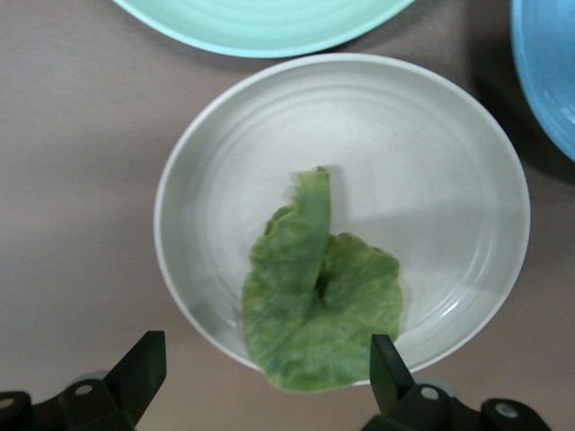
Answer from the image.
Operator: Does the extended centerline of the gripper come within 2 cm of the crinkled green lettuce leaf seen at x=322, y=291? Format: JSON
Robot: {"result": false}
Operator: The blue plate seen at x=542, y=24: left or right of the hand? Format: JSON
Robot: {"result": "right"}
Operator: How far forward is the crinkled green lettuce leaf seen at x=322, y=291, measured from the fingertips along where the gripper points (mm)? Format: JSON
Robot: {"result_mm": 53}
